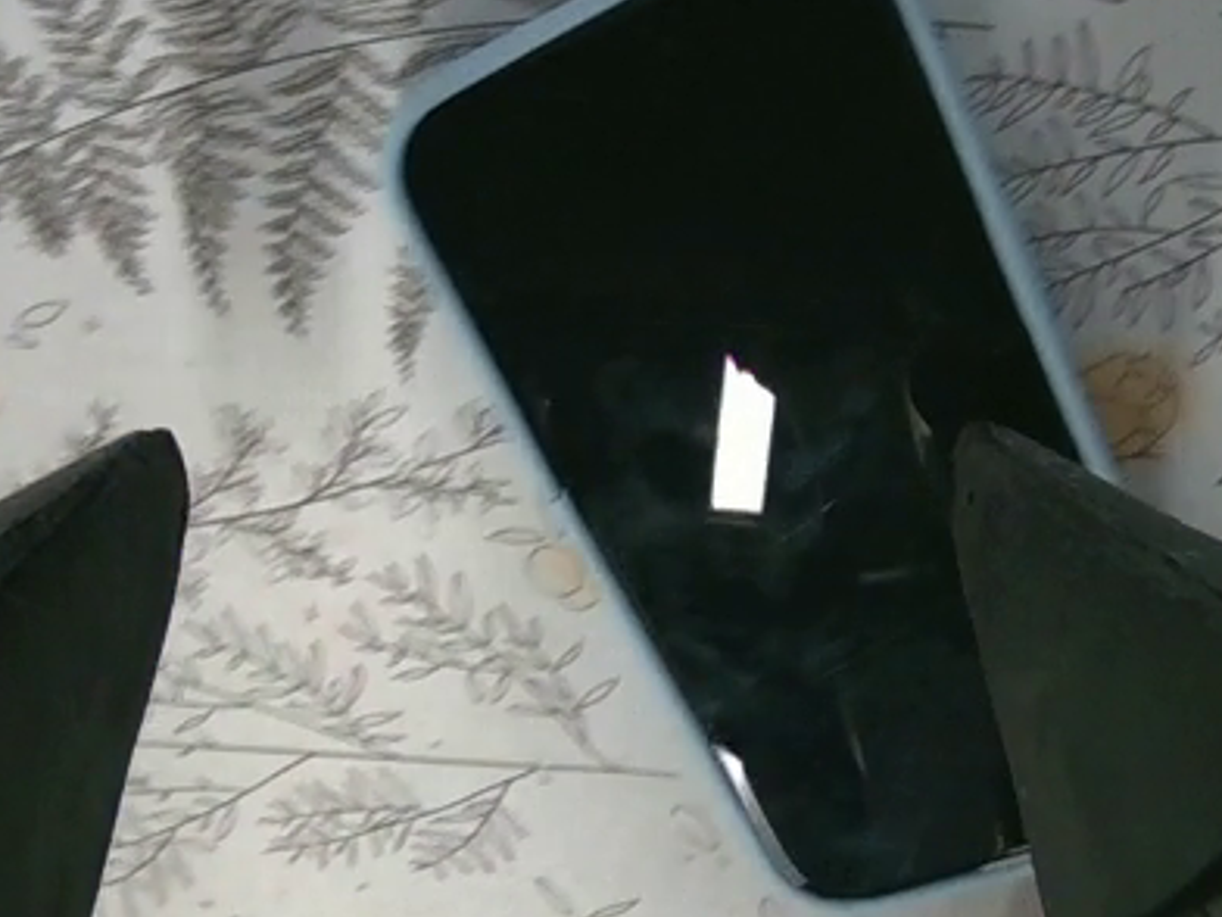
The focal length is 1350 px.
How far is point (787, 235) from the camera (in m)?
0.18
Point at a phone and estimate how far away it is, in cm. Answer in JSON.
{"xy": [718, 244], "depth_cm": 18.2}
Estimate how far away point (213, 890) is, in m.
0.25
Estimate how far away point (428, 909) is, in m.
0.24
